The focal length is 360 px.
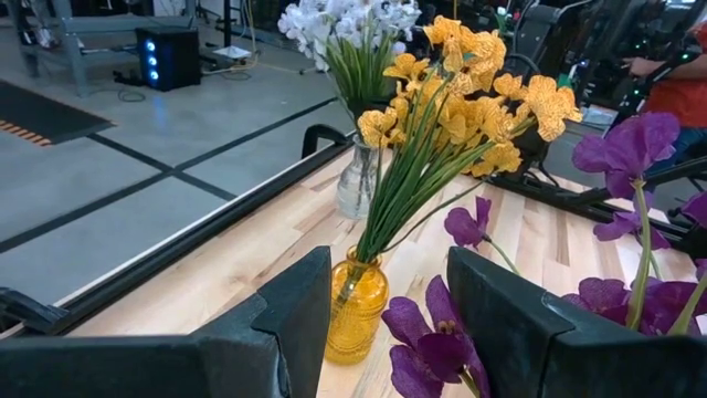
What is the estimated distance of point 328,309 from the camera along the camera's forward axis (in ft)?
0.32

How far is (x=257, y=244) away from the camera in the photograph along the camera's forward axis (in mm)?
498

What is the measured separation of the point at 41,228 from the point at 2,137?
1029 millimetres

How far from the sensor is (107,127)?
7.939 feet

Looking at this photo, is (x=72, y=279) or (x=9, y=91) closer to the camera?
(x=72, y=279)

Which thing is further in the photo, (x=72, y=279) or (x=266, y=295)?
(x=72, y=279)

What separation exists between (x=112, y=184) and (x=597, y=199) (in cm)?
215.9

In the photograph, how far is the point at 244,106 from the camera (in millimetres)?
3195

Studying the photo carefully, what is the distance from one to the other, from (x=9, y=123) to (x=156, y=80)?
1.17 metres

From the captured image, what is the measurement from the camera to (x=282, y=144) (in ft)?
8.87

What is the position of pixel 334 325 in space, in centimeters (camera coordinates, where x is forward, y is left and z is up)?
(35.3, 2.3, -12.1)

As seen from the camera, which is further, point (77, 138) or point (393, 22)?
point (77, 138)

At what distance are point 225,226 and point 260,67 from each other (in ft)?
14.11

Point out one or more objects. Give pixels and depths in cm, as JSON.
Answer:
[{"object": "amber vase", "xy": [356, 315], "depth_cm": 34.0}]

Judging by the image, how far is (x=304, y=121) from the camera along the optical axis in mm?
3162

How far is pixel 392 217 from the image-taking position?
0.938 ft

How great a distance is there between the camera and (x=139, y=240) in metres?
1.59

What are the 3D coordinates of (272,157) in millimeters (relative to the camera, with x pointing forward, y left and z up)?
(2506, 593, 315)
